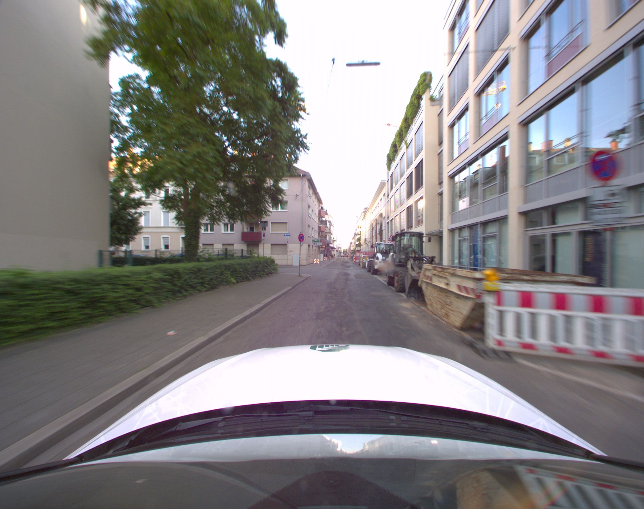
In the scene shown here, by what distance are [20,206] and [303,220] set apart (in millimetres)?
24743

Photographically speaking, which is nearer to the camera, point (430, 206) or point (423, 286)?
point (423, 286)

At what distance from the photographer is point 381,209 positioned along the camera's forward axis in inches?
1698

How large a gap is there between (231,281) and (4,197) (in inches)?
270

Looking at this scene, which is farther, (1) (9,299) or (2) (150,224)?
(2) (150,224)

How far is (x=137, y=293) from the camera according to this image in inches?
233

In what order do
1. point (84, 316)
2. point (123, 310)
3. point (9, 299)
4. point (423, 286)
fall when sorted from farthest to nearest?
1. point (423, 286)
2. point (123, 310)
3. point (84, 316)
4. point (9, 299)

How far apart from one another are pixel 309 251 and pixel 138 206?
20631 mm

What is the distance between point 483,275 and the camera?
4.27 meters

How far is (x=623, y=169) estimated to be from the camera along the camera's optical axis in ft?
19.3

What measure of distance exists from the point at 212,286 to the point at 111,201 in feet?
27.8

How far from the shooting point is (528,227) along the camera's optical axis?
895cm

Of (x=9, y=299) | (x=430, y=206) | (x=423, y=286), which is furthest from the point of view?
(x=430, y=206)

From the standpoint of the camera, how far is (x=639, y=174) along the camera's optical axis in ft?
17.6

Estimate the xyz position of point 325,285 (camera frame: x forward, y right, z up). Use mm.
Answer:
(10983, -56, -1458)

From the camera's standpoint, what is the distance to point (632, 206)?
5.68 m

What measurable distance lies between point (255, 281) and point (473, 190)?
13.2m

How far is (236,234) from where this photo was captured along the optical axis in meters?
31.4

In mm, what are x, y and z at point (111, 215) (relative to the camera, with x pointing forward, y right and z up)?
(12368, -11029, 1914)

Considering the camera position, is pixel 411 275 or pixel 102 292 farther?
pixel 411 275

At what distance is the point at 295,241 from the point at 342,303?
80.2 ft

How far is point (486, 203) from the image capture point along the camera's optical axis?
1156 centimetres

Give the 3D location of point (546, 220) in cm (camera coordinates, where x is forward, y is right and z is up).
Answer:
(909, 828, 121)
